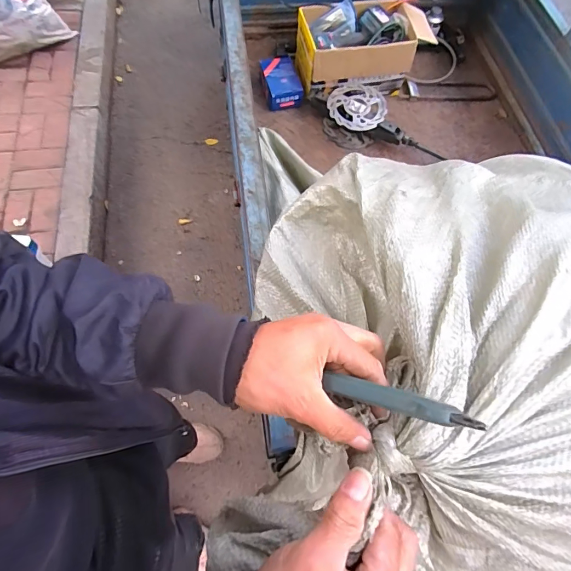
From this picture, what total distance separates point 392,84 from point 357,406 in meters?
1.228

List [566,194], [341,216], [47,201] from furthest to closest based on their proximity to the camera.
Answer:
[47,201] > [566,194] > [341,216]

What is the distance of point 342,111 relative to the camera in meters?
1.145

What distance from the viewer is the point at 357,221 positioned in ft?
1.394

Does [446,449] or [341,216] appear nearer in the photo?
[446,449]

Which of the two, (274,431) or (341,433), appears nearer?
(341,433)

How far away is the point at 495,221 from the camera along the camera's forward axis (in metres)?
0.430

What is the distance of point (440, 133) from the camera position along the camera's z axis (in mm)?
1253

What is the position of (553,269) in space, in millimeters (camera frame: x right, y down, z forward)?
(234, -14, 349)

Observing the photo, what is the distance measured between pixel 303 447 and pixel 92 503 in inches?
11.89

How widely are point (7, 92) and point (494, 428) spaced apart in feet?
6.898

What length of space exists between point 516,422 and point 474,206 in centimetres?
25.4

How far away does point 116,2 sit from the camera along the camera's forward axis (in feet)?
6.448

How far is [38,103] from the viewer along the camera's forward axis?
5.325ft

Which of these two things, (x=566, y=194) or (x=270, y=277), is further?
(x=566, y=194)

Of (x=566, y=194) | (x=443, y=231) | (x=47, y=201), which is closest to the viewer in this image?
(x=443, y=231)

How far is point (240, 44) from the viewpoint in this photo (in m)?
0.743

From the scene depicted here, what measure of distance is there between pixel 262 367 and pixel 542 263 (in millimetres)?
273

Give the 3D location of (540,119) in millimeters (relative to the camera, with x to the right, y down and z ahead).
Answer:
(757, -497, 1173)

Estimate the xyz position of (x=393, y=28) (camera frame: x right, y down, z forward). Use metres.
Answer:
(0.317, -0.756, 1.143)

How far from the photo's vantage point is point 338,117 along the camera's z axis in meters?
1.142

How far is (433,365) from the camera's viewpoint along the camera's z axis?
28.4 centimetres

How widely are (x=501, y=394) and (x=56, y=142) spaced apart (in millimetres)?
1781
